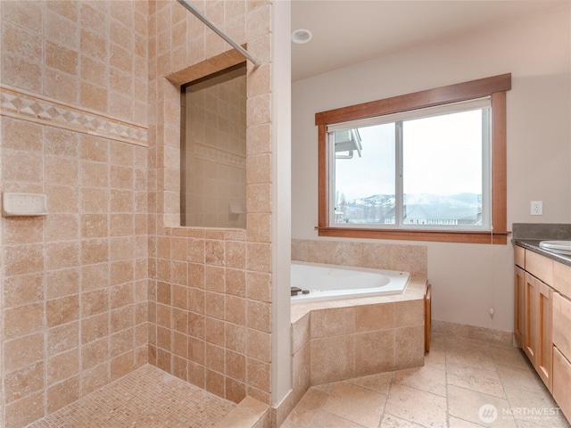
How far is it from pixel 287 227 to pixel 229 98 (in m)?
0.82

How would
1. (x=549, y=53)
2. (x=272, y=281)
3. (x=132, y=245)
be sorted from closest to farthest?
(x=272, y=281) < (x=132, y=245) < (x=549, y=53)

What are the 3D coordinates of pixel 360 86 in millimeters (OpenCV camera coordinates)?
(748, -1270, 2664)

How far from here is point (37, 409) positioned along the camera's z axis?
1.21 metres

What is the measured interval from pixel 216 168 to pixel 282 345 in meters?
1.02

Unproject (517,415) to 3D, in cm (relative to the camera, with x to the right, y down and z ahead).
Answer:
(116, 101, 135)

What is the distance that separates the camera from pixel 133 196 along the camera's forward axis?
1597 millimetres

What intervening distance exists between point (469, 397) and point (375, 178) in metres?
1.85

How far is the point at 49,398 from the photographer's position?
1250mm

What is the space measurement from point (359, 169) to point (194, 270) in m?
1.99

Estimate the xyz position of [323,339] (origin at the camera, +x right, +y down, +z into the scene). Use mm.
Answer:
(229, 755, 1618)

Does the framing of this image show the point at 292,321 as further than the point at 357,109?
No

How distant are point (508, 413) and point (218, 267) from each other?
5.41 ft

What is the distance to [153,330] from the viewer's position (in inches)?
65.1

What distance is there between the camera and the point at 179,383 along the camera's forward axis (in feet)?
4.88

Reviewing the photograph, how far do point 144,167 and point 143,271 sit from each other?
64 cm

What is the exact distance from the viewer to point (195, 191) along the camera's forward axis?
1645 mm

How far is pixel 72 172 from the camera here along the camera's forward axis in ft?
4.35

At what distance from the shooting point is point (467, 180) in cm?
233

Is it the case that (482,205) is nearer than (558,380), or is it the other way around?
(558,380)

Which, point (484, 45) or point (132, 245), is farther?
point (484, 45)

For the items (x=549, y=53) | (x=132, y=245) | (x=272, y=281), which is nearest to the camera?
(x=272, y=281)

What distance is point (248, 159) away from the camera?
1.29 metres
